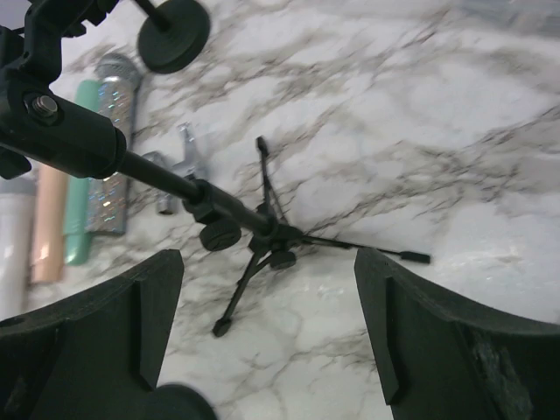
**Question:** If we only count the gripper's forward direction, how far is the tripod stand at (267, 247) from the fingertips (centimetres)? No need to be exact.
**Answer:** Approximately 7 cm.

